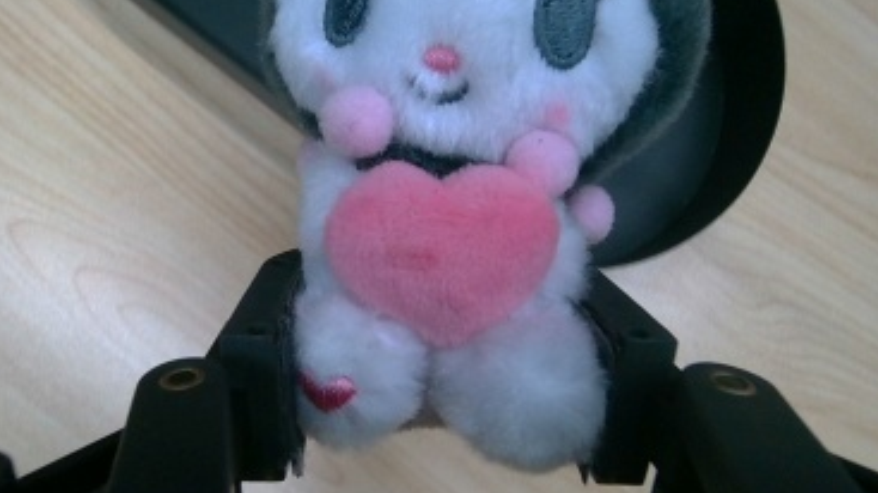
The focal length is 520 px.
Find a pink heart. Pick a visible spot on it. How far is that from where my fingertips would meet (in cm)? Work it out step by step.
Where the fingertips would meet: at (422, 312), depth ~ 11.2 cm
Pink heart: at (441, 245), depth ~ 6.9 cm
Ahead = object depth - fingertip depth = 6.9 - 11.2 = -4.3 cm
Right of the fingertips ~ -0.1 cm
Down from the fingertips ~ -1.2 cm
Total distance = sqrt(ahead**2 + right**2 + down**2) = sqrt((-4.3)**2 + (-0.1)**2 + (-1.2)**2) = 4.5 cm
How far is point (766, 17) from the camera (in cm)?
18.8
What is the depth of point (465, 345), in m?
0.074
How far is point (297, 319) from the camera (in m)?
0.082
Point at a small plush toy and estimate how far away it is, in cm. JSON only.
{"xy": [549, 106], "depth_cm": 7.1}
